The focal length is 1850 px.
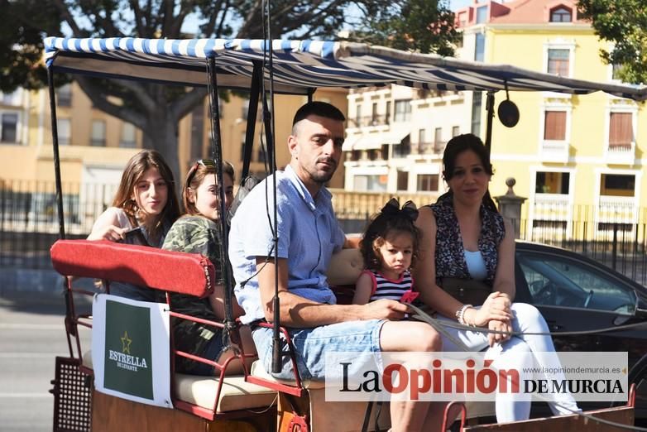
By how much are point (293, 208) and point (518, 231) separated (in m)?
18.1

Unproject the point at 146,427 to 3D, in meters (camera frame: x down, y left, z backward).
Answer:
(0.97, 0.82, -8.50)

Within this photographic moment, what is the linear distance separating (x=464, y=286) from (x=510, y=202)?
15.6m

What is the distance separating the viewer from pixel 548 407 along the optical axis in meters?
7.94

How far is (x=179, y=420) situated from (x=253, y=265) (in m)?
0.86

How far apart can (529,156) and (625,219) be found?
5.29m

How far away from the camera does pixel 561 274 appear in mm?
12239

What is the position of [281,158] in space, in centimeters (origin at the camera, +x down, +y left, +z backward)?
(-41, 30, -1334)

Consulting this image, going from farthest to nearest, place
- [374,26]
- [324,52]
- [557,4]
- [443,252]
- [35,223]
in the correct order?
[35,223], [374,26], [557,4], [443,252], [324,52]

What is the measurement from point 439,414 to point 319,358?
52 centimetres

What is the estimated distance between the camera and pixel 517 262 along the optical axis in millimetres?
12080

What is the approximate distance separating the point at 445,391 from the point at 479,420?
787 millimetres

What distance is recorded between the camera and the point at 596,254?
24243 millimetres

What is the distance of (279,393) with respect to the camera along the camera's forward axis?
769cm

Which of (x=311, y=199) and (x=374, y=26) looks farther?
(x=374, y=26)

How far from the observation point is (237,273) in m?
7.93

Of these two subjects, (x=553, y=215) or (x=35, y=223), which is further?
(x=35, y=223)

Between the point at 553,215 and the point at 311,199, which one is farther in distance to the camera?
the point at 553,215

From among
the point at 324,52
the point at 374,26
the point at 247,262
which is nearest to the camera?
the point at 324,52

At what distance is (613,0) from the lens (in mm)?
17161

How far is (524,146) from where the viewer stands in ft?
49.8

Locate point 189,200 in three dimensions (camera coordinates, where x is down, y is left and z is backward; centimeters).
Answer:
(-8, 69, -951)

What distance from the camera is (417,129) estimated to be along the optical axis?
11.8m
